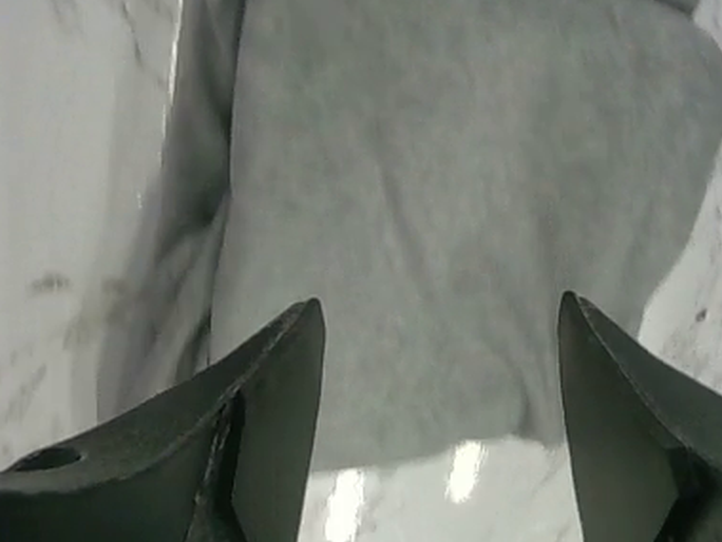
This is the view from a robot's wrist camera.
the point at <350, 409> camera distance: 30.9 cm
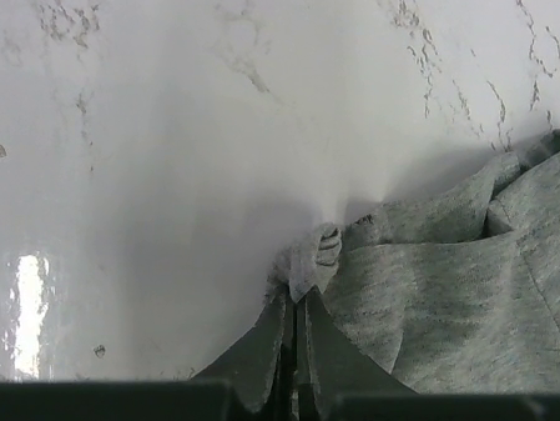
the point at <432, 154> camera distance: 16.7 cm
